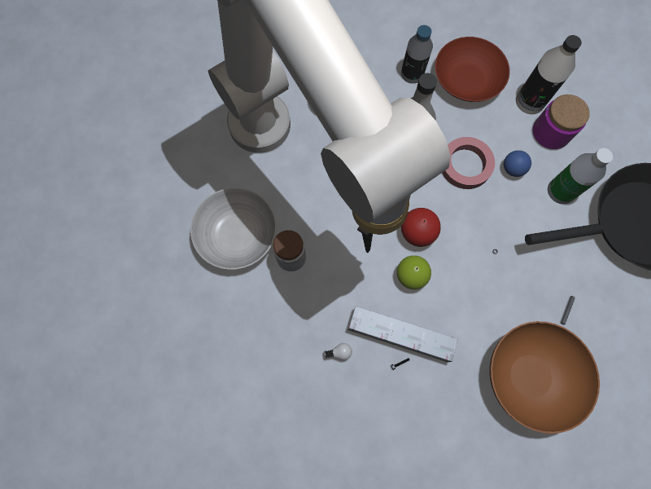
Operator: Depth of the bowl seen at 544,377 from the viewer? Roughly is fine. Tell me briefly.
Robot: Looks like 98 centimetres.
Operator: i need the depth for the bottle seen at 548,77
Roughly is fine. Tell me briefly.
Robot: Maybe 102 centimetres.
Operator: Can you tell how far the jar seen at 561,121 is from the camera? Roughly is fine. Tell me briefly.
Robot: Looks like 103 centimetres.
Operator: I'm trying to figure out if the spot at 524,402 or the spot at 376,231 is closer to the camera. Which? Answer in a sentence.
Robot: The spot at 376,231 is nearer the lens.
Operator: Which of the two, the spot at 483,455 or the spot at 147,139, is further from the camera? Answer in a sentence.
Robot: The spot at 147,139 is further.
